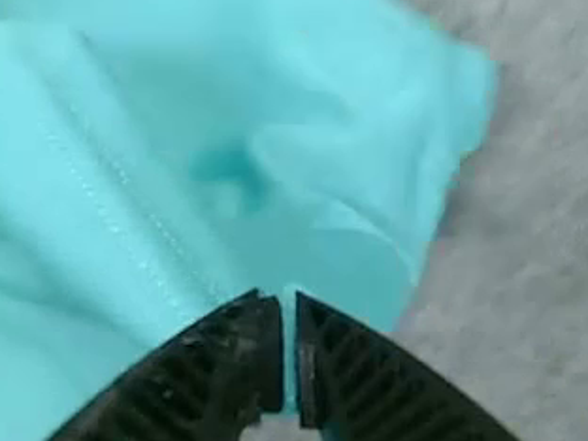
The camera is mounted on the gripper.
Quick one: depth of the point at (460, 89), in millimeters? Around 272 mm.
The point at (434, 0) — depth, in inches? Around 11.5 in.
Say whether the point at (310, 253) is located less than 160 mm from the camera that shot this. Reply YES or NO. NO
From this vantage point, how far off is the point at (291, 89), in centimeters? Somewhere near 26.2 cm.
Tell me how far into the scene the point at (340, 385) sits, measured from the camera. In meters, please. Roughly 0.112 m from the viewpoint.
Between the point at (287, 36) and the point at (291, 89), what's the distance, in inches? Best guess: 0.6 in.
